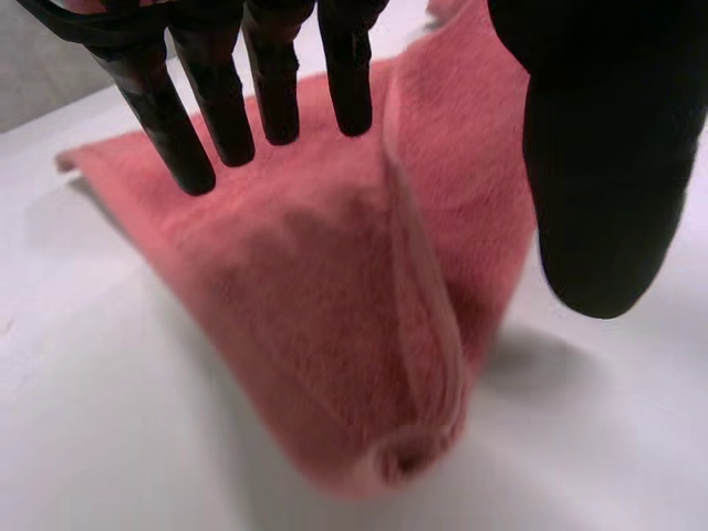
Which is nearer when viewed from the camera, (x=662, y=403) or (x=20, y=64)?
(x=662, y=403)

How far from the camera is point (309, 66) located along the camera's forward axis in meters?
0.414

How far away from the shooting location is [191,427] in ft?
0.643

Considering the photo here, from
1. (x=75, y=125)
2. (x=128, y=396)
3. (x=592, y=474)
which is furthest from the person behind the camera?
(x=75, y=125)

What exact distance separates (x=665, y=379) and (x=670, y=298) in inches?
1.87

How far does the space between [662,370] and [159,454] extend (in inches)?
8.74

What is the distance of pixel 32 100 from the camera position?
586 millimetres

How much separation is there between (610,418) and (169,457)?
186 millimetres

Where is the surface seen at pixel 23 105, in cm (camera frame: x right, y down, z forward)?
(-44.7, -22.1, 58.1)

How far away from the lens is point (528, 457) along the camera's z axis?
17.0cm

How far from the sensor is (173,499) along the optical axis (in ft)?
0.578

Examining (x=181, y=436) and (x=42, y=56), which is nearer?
(x=181, y=436)

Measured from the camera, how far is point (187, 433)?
7.65 inches

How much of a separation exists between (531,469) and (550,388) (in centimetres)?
3.7

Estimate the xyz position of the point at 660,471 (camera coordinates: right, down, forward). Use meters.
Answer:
(0.114, 0.075, 0.160)

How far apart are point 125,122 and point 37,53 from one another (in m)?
0.263

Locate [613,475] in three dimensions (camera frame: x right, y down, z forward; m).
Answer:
(0.097, 0.077, 0.161)

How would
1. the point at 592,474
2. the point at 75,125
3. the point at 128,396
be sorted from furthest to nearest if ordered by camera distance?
the point at 75,125
the point at 128,396
the point at 592,474

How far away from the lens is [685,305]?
0.205 m

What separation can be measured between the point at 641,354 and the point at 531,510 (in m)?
0.088

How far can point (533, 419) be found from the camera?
0.588ft

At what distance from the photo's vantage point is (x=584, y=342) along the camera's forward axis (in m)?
0.200

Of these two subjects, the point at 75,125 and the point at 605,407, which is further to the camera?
the point at 75,125
